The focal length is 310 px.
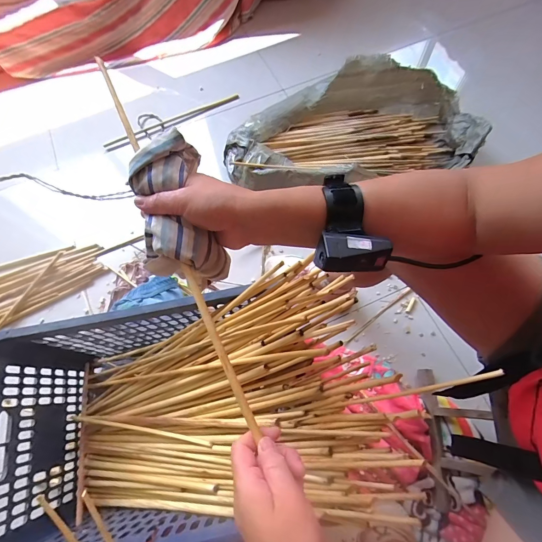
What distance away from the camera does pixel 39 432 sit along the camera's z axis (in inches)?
22.16

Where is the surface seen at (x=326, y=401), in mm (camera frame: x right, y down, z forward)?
(75, 176, 423)

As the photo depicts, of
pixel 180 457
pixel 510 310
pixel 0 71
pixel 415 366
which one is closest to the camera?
pixel 510 310

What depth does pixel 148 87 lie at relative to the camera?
1.229 metres

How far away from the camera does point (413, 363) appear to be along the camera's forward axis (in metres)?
0.751

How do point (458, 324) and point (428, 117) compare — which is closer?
point (458, 324)

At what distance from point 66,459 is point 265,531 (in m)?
0.586

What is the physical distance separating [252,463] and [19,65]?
60.18 inches

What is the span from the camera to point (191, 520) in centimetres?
46.5

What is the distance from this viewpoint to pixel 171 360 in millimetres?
556

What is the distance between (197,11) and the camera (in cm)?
116.8

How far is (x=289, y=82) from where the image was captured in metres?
1.134

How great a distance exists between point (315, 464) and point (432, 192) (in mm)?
355

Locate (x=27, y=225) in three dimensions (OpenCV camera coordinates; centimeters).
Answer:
(-83.8, -15.7, 107.6)

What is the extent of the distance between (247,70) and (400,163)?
636 millimetres

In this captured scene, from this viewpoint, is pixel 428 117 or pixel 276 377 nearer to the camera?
pixel 276 377

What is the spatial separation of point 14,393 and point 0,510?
0.163 meters

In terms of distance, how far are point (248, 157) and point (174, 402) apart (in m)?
0.633

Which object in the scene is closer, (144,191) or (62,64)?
(144,191)

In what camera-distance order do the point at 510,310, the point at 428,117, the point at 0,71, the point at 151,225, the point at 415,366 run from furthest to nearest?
1. the point at 0,71
2. the point at 428,117
3. the point at 415,366
4. the point at 510,310
5. the point at 151,225

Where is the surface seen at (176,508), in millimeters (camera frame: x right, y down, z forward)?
(-151, 382, 502)

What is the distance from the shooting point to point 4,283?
2.837 feet

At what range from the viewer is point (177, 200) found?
11.51 inches
